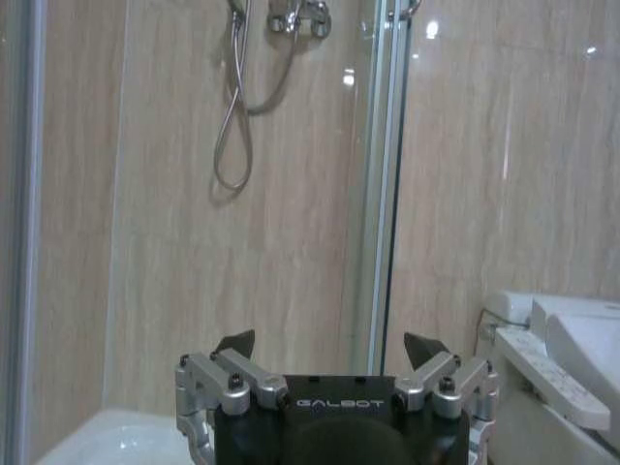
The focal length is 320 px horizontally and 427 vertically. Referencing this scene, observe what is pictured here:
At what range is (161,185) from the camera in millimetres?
1016

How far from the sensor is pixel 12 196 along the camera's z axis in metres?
0.249

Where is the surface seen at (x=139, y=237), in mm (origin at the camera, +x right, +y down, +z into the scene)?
(-583, 6, 1010)

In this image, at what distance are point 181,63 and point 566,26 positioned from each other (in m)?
1.289

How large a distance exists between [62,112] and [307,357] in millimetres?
855

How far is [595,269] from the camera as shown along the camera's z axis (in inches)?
41.07

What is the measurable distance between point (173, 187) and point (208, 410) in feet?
3.201

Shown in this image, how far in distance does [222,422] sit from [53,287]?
0.929 m

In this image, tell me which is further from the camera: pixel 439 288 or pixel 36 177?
pixel 439 288

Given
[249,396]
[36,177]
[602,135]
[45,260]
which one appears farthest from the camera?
[602,135]

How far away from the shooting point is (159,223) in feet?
3.324

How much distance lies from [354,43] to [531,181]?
2.255 feet

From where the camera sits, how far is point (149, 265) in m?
1.009

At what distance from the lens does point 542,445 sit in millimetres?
702

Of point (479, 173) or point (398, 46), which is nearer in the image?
point (398, 46)

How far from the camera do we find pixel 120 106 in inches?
40.04

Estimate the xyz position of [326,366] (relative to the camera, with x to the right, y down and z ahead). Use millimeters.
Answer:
(29, 320, 1019)

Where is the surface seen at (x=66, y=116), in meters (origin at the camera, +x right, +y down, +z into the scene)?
(-0.663, -0.234, 0.812)

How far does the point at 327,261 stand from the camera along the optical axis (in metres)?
1.024

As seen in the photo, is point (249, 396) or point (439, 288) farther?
point (439, 288)

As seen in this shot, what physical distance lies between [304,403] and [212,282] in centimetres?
94.3

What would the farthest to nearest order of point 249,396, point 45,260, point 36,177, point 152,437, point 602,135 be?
point 602,135 > point 152,437 > point 45,260 > point 36,177 > point 249,396

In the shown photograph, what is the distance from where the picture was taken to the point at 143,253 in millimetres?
1009
